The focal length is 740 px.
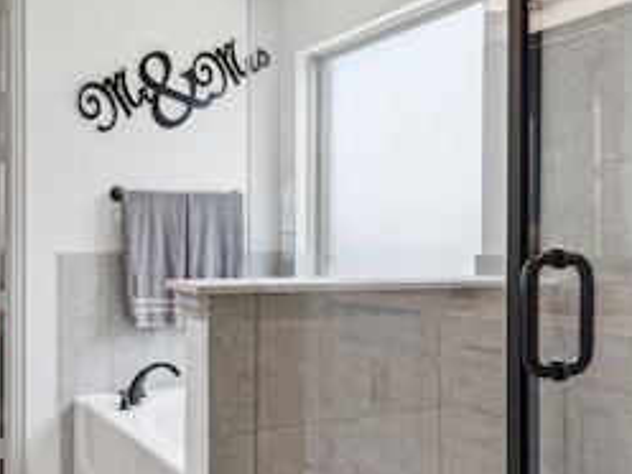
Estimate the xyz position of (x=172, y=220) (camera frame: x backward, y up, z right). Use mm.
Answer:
(-3148, 69, -630)

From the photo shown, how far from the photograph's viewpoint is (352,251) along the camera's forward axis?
1.89m

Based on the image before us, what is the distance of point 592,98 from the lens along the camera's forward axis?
150 cm

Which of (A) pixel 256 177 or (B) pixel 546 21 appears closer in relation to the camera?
(B) pixel 546 21

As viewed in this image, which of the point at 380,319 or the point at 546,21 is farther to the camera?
the point at 380,319

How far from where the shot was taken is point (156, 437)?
2556 mm

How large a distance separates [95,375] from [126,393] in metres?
0.23

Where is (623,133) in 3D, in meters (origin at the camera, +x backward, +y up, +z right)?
(-1.50, 0.19, 0.57)

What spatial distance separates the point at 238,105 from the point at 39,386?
1.51 metres

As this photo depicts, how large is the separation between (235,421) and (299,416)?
16cm

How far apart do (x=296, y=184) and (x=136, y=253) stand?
3.69 feet

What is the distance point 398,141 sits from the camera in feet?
5.91

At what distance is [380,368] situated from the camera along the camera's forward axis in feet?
5.61

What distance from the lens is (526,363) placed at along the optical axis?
1.32 m

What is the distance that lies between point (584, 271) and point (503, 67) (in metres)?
0.40

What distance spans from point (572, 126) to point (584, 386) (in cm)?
49

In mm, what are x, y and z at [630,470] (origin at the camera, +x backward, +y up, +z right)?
(-1582, -468, 616)

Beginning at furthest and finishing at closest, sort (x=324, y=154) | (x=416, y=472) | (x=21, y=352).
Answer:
(x=21, y=352)
(x=324, y=154)
(x=416, y=472)

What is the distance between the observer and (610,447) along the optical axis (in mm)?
1545

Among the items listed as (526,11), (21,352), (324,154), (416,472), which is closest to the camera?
(526,11)

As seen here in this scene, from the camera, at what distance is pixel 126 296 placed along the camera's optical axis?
9.96 feet

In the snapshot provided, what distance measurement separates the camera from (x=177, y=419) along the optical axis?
2827 millimetres
